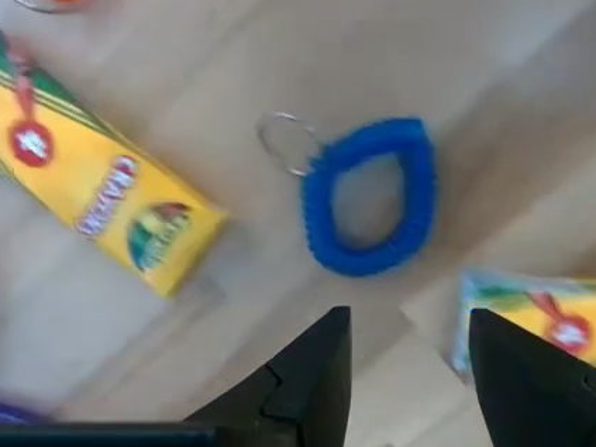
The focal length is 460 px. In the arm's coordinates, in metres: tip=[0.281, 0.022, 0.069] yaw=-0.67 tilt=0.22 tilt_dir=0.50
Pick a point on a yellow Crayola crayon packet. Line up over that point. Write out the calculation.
Yellow Crayola crayon packet: at (2, 109)
Going straight down, the gripper lands at: (378, 280)
Offset right in the image ≈ -0.122 m
Offset up in the image ≈ 0.061 m
Image right, in the arm's axes = (cos(yaw), sin(yaw)) = (cos(-0.67), sin(-0.67)) = (0.784, -0.621)
Image up, in the arm's axes = (-sin(yaw), cos(yaw)) = (0.621, 0.784)
Move = offset right × image right + offset up × image up = -0.122 × (0.784, -0.621) + 0.061 × (0.621, 0.784) = (-0.058, 0.124) m
Goal = tip + move = (0.281, 0.022) + (-0.058, 0.124) = (0.223, 0.146) m
Distance to move = √((-0.058)² + 0.124²) = 0.137 m
Lined up already (within 0.02 m)? 0.137 ≥ 0.02, so no
